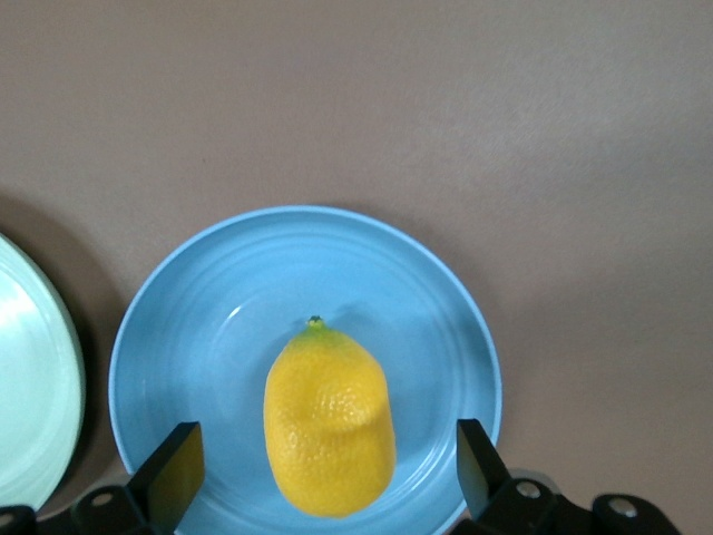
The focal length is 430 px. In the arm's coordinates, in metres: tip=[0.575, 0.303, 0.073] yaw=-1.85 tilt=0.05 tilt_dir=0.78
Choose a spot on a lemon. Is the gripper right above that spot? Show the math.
Lemon: pixel (330, 440)
Where the gripper would land: (333, 412)
Offset right in the image ≈ -0.001 m
Offset up in the image ≈ -0.011 m
Image right, in the arm's axes = (cos(yaw), sin(yaw)) = (cos(-1.85), sin(-1.85)) = (-0.276, -0.961)
Image up, in the arm's axes = (-sin(yaw), cos(yaw)) = (0.961, -0.276)
Move = offset right · image right + offset up · image up = -0.001 · (-0.276, -0.961) + (-0.011) · (0.961, -0.276) = (-0.010, 0.004) m
Target = tip + move = (0.575, 0.303) + (-0.010, 0.004) = (0.565, 0.307) m
Distance to move = √((-0.010)² + 0.004²) = 0.011 m
Lined up (within 0.02 m)? 0.011 < 0.02, so yes
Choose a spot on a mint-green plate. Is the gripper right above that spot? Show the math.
Mint-green plate: pixel (40, 353)
Where the gripper would land: (333, 412)
Offset right in the image ≈ -0.153 m
Offset up in the image ≈ 0.012 m
Image right, in the arm's axes = (cos(yaw), sin(yaw)) = (cos(-1.85), sin(-1.85)) = (-0.276, -0.961)
Image up, in the arm's axes = (-sin(yaw), cos(yaw)) = (0.961, -0.276)
Move = offset right · image right + offset up · image up = -0.153 · (-0.276, -0.961) + 0.012 · (0.961, -0.276) = (0.054, 0.144) m
Target = tip + move = (0.575, 0.303) + (0.054, 0.144) = (0.629, 0.447) m
Distance to move = √(0.054² + 0.144²) = 0.154 m
Lined up (within 0.02 m)? 0.154 ≥ 0.02, so no
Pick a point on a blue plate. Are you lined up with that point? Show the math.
Blue plate: pixel (216, 312)
Where the gripper would land: (333, 412)
Offset right in the image ≈ -0.064 m
Offset up in the image ≈ 0.032 m
Image right, in the arm's axes = (cos(yaw), sin(yaw)) = (cos(-1.85), sin(-1.85)) = (-0.276, -0.961)
Image up, in the arm's axes = (-sin(yaw), cos(yaw)) = (0.961, -0.276)
Move = offset right · image right + offset up · image up = -0.064 · (-0.276, -0.961) + 0.032 · (0.961, -0.276) = (0.048, 0.053) m
Target = tip + move = (0.575, 0.303) + (0.048, 0.053) = (0.623, 0.356) m
Distance to move = √(0.048² + 0.053²) = 0.072 m
Lined up (within 0.02 m)? 0.072 ≥ 0.02, so no
